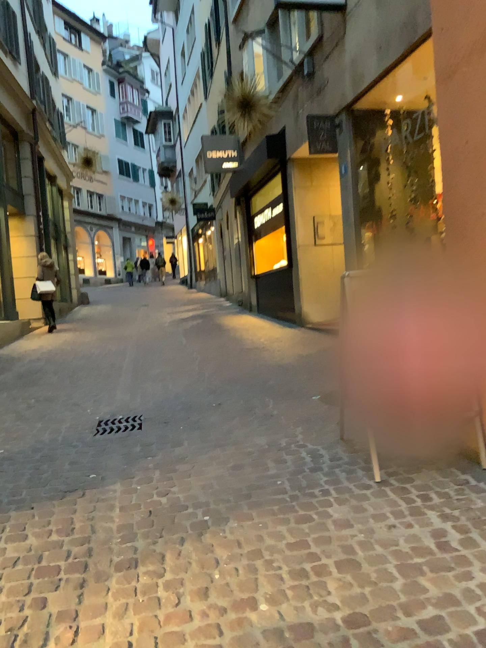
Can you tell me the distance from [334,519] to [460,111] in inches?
89.0

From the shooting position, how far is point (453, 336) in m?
3.07

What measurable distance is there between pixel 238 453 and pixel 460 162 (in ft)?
7.15

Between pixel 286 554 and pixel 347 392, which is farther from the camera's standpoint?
pixel 347 392

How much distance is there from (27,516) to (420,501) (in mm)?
1964

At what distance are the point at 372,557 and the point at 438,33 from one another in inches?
108

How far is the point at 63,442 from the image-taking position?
3816 mm

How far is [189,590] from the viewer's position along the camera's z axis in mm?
2062

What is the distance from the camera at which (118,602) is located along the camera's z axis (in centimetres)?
202

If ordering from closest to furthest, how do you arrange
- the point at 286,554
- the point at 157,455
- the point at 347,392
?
the point at 286,554, the point at 157,455, the point at 347,392

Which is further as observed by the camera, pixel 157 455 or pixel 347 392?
pixel 347 392

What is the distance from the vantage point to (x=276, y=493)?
2.82m

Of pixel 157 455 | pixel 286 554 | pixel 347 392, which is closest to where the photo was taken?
pixel 286 554

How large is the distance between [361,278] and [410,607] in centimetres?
171

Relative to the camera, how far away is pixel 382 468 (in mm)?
3035

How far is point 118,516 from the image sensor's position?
269cm

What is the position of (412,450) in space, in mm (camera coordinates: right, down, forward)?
(1024, 801, 3221)

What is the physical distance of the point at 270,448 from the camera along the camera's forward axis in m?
3.49

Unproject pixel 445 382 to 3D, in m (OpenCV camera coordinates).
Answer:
(1.16, 0.37, 3.05)

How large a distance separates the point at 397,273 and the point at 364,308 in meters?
0.27

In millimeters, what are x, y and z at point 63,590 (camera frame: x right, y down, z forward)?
(-703, 1073, 2113)

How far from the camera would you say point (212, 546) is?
7.72ft
